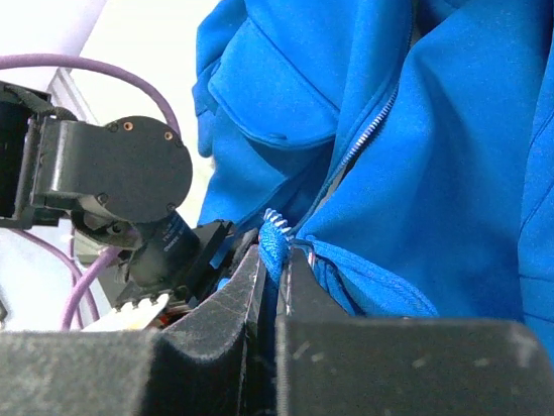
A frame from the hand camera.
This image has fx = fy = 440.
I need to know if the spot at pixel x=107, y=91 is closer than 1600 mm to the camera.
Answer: Yes
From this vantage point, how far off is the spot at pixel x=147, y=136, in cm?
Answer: 23.1 cm
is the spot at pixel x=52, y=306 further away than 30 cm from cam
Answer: Yes
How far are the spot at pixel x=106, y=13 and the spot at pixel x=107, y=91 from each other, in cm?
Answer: 13.3 cm
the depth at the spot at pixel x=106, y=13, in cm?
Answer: 67.3 cm
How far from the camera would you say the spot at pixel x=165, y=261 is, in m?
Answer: 0.305 m
